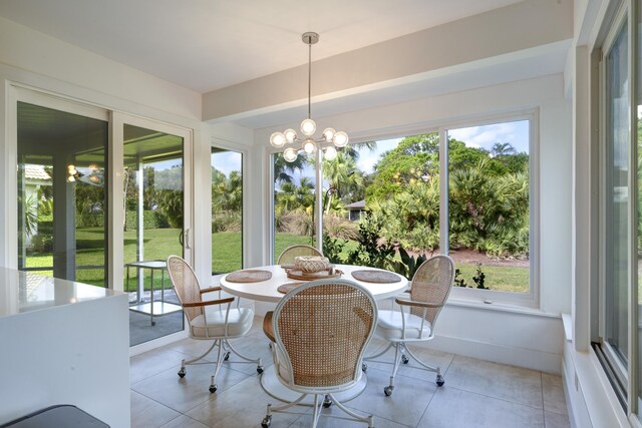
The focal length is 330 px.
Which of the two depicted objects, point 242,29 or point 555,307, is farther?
point 555,307

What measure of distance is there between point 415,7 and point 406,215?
2.02m

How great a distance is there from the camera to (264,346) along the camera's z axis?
3271 mm

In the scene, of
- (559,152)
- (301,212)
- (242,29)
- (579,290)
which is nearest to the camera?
(579,290)

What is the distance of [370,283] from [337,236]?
1702 millimetres

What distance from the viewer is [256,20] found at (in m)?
2.21

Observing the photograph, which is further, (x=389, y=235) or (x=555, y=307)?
(x=389, y=235)

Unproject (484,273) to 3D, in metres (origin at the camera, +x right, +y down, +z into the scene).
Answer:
(1.57, 0.57, 3.19)

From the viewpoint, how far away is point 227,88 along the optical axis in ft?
11.1

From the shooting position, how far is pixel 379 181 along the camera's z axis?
373cm

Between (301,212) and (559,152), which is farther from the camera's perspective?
(301,212)

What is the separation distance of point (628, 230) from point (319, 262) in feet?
5.99

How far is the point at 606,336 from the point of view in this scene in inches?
65.9

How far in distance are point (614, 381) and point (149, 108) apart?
12.3 ft

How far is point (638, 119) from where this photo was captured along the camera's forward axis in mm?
1166

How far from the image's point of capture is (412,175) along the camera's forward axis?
354cm

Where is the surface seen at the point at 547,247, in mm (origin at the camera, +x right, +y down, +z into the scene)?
(1907, 279, 2793)

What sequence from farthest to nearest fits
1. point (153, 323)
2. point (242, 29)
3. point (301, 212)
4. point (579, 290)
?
point (301, 212) > point (153, 323) > point (242, 29) > point (579, 290)

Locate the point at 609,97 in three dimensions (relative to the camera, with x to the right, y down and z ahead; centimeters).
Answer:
(146, -59, 167)

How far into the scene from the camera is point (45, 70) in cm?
242

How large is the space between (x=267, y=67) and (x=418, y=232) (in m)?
2.21

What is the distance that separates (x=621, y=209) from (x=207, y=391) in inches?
106

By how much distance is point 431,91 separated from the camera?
3.19 m
